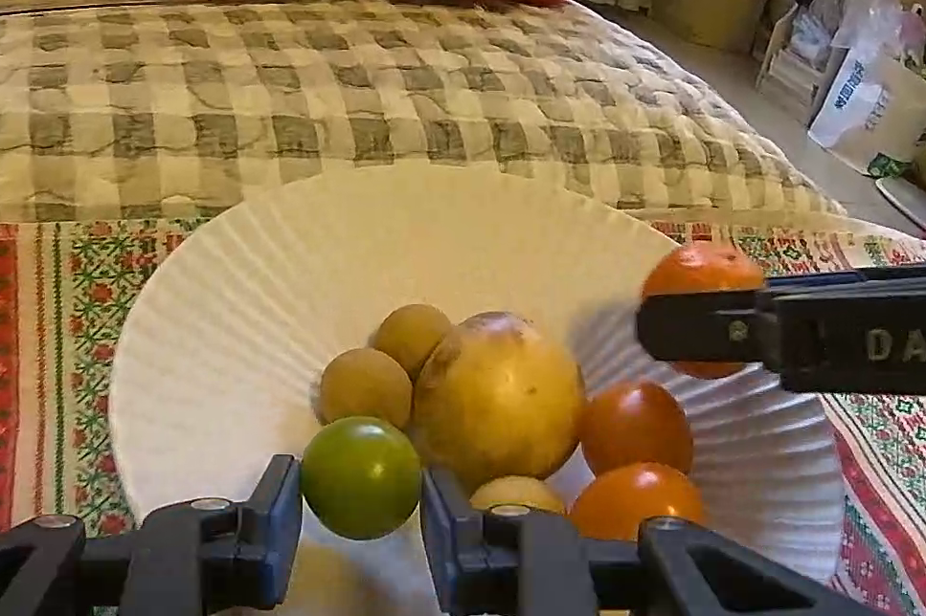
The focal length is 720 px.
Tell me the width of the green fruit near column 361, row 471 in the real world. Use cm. 2.5 cm.
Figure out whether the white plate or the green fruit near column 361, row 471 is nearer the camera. The green fruit.
